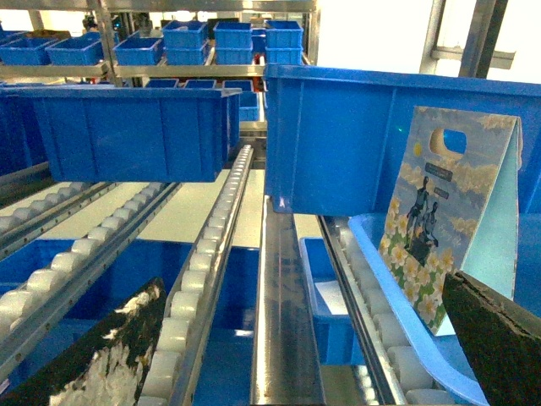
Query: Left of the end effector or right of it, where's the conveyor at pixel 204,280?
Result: left
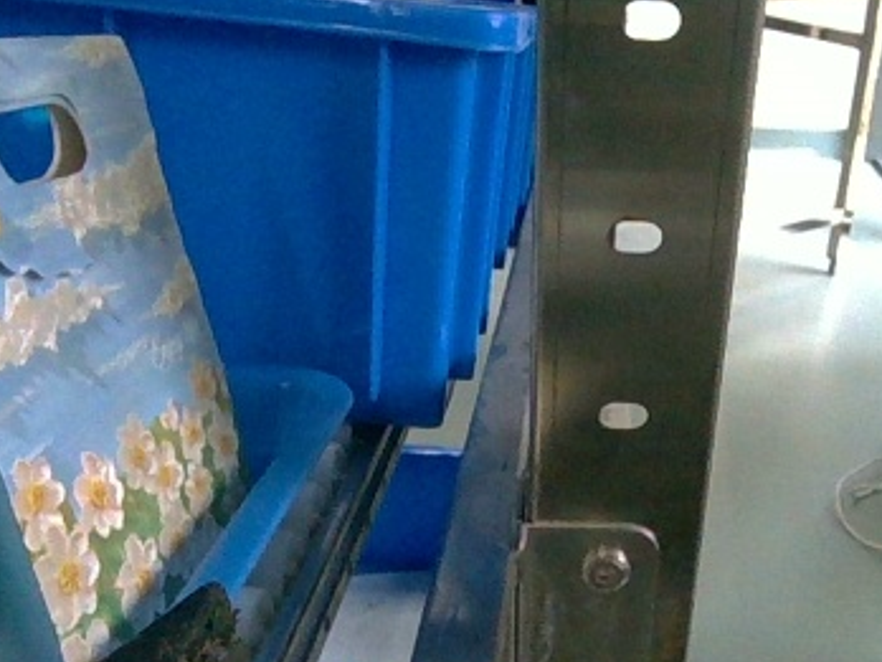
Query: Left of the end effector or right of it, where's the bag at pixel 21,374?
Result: left
